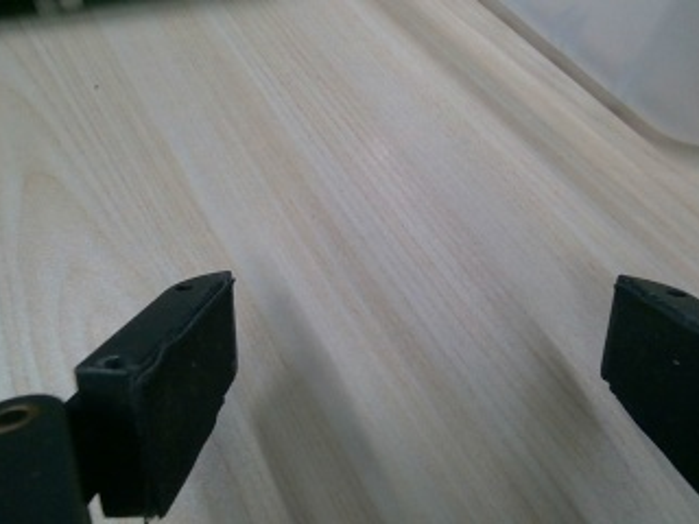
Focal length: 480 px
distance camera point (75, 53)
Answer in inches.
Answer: About 6.5 in.
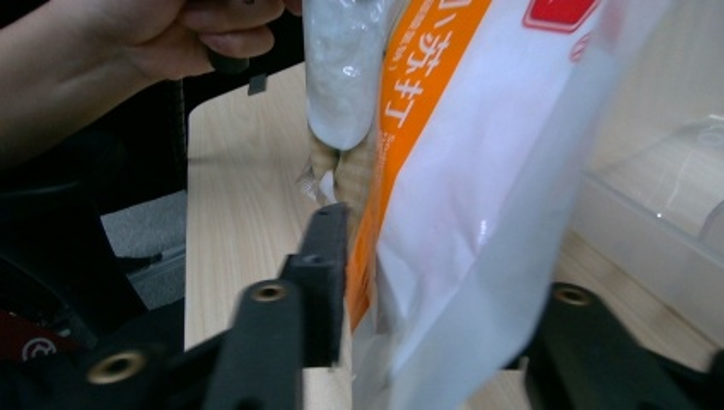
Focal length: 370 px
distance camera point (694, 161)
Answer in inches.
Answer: About 8.2 in.
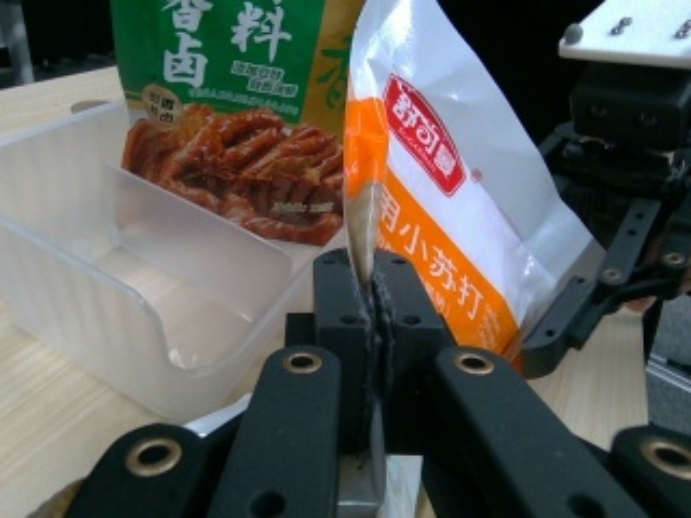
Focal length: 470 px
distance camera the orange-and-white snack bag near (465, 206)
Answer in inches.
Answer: About 6.4 in.
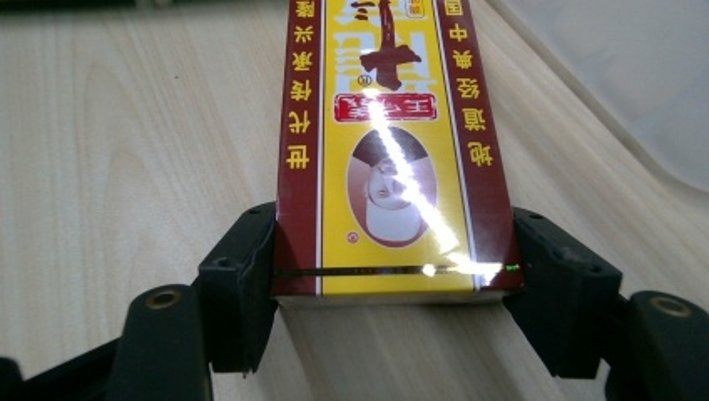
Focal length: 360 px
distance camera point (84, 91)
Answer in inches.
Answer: About 5.4 in.
